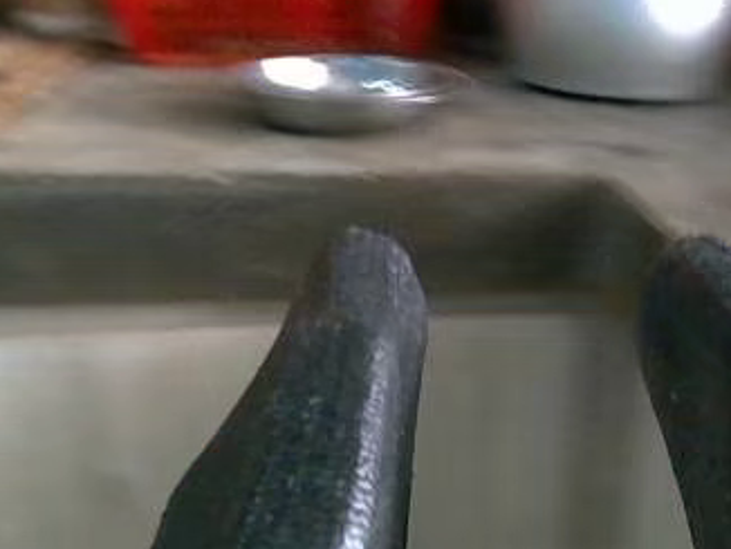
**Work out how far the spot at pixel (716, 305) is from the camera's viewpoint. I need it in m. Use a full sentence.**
In camera coordinates, the spot at pixel (716, 305) has a depth of 0.083 m.

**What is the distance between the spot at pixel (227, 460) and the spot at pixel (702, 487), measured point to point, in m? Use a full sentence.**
In the real scene, the spot at pixel (227, 460) and the spot at pixel (702, 487) are separated by 0.043 m, point to point.

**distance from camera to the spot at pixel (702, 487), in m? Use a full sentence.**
The picture puts the spot at pixel (702, 487) at a depth of 0.081 m.

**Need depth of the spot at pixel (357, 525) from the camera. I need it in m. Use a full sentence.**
From where the picture was taken, the spot at pixel (357, 525) is about 0.061 m away.

